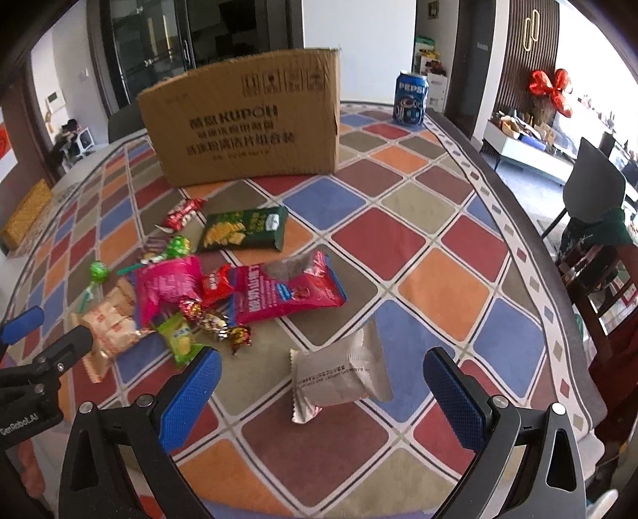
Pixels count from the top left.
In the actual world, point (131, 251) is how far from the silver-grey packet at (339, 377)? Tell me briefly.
roughly 26.3 centimetres
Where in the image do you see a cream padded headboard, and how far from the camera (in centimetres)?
No cream padded headboard in view, so I can't say.
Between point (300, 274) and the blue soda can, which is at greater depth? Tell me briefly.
That's the blue soda can.
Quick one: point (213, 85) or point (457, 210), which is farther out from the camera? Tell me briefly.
Point (457, 210) is deeper.
